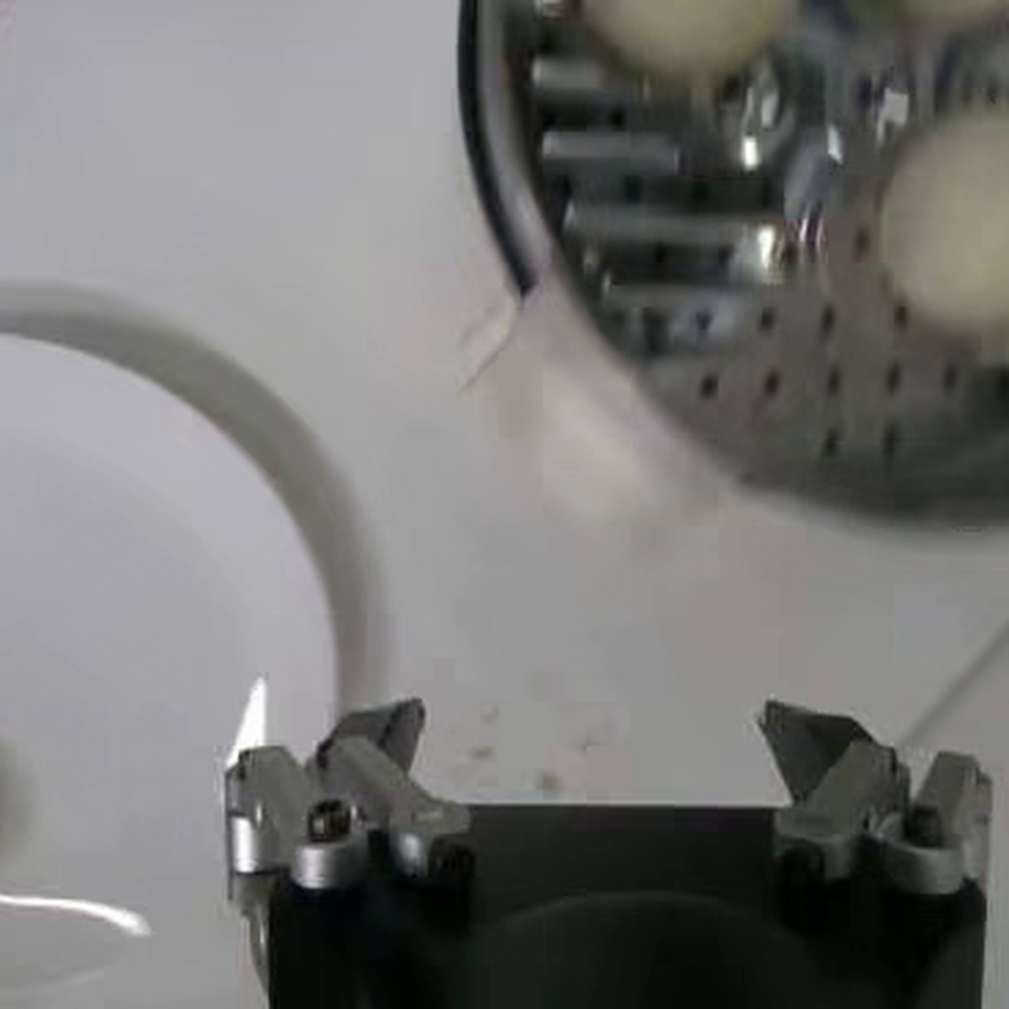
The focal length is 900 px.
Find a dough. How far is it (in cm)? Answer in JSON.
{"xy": [996, 193], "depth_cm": 29.4}
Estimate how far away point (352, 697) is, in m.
0.477
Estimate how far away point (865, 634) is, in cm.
51.9
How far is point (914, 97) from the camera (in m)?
0.325
